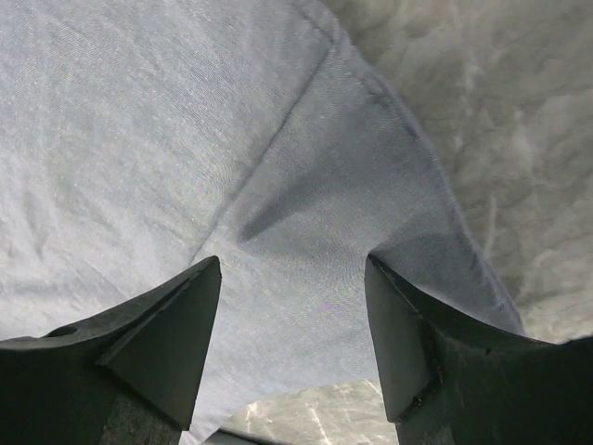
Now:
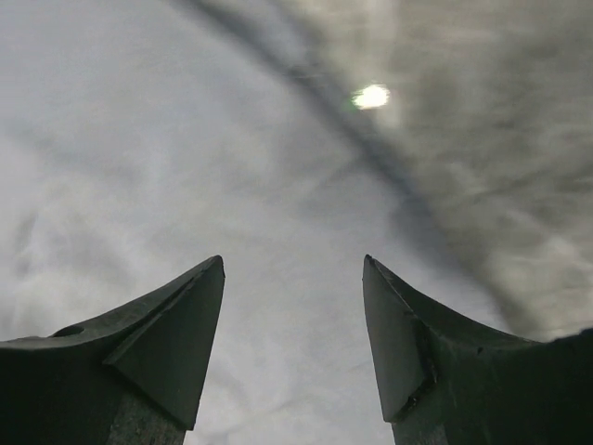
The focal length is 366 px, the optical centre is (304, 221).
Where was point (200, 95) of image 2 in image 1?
out of view
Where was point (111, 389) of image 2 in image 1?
on the gripper
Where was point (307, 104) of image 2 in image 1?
out of view
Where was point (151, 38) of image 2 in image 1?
out of view
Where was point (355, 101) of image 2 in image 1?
out of view
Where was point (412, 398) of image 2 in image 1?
on the gripper
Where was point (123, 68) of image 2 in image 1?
out of view
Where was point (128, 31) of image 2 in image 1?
out of view
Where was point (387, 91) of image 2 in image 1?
out of view
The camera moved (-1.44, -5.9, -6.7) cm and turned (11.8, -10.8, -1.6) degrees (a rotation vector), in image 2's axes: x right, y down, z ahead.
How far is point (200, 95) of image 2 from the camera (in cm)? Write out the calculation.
Match in image 1: out of view, so can't triangulate
Estimated depth ≈ 18.4 cm
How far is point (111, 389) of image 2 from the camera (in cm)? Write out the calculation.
Match in image 1: it moves with the camera, so can't triangulate
Estimated depth ≈ 6.5 cm
